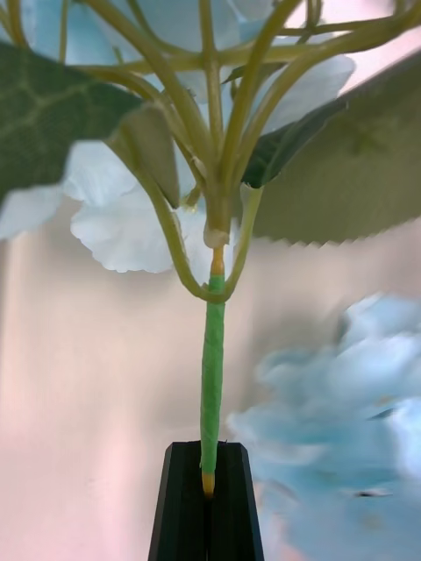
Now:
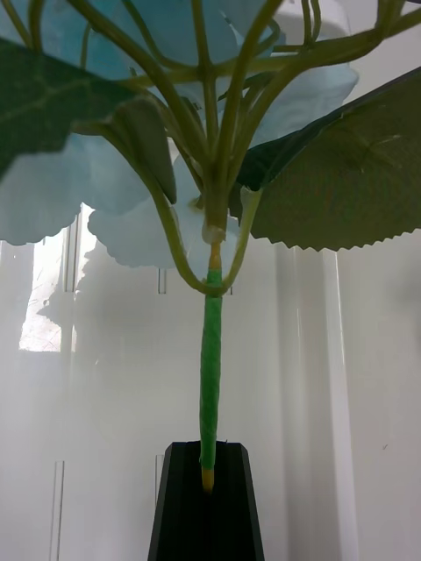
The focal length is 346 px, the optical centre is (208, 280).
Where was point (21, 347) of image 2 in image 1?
out of view
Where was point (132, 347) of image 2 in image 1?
out of view
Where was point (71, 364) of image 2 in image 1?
out of view
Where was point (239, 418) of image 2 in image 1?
out of view
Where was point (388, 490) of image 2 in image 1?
out of view
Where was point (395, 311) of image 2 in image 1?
[126, 446]
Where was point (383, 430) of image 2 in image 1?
out of view
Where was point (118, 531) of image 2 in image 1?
out of view
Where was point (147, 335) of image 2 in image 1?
out of view
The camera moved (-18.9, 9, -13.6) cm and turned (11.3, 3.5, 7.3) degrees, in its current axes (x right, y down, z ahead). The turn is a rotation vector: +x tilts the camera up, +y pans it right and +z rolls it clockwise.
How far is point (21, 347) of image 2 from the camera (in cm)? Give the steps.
Match in image 1: out of view, so can't triangulate
Depth by eye ~ 21.7 cm
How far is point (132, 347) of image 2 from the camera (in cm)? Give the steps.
Match in image 1: out of view, so can't triangulate
Depth by eye ~ 23.0 cm
